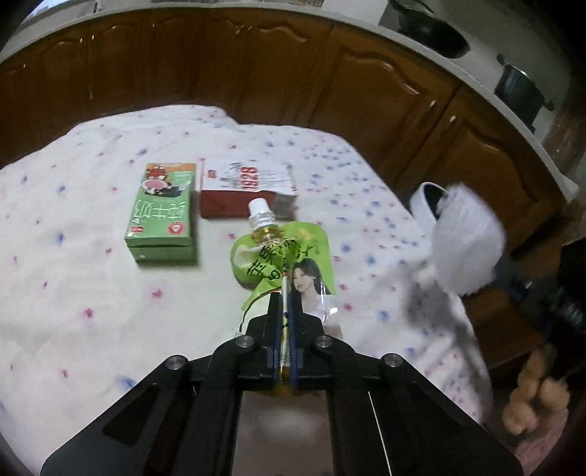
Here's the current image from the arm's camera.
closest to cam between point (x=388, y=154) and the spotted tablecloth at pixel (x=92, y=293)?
The spotted tablecloth at pixel (x=92, y=293).
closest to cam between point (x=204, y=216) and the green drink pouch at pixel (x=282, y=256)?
The green drink pouch at pixel (x=282, y=256).
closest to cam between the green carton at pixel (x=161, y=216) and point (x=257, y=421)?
Point (x=257, y=421).
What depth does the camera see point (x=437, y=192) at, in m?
Roughly 0.341 m.
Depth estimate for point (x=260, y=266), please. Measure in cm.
Roughly 14.6 cm.
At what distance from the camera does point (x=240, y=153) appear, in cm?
Roughly 25.6 cm.
